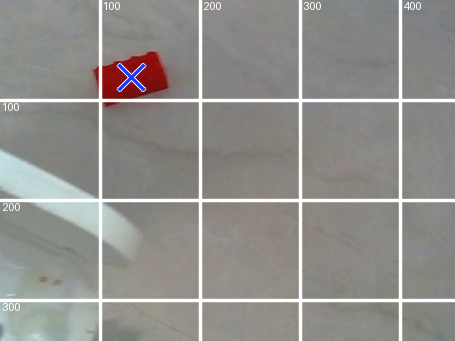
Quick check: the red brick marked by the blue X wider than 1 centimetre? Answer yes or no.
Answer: yes
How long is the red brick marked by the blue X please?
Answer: 6.4 centimetres or so.
